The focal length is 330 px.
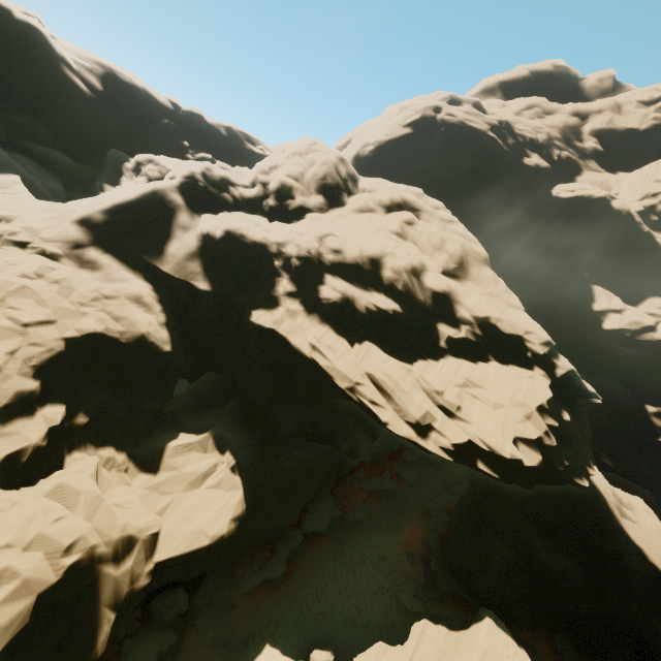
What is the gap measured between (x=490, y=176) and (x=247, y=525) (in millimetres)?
67387

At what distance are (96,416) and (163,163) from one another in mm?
30933

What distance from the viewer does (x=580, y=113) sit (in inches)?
2776

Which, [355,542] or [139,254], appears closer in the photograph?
[139,254]

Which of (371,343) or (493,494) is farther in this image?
(493,494)

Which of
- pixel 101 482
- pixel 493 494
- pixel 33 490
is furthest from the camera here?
pixel 493 494

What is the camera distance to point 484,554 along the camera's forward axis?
23.5m

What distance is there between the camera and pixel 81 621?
12.1 metres

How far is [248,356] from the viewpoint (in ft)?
83.9

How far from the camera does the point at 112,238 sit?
78.5 feet

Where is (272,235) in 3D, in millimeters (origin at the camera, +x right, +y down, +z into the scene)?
(-4657, -7542, 26375)

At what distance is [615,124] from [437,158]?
37.7 metres

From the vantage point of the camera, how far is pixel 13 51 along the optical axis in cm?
3056

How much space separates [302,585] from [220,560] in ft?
19.6

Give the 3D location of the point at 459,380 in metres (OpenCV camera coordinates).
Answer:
(7.16, 2.79, 18.41)

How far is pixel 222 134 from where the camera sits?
2217 inches

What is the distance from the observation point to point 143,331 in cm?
2036

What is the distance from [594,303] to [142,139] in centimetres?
6919

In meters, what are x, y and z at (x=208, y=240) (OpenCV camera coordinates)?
(-9.44, -6.97, 25.48)

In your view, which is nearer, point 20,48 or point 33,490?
point 33,490

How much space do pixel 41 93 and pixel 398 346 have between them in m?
44.7

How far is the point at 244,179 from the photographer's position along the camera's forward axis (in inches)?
1240

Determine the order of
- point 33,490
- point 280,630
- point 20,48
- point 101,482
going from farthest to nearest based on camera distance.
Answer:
1. point 20,48
2. point 280,630
3. point 101,482
4. point 33,490
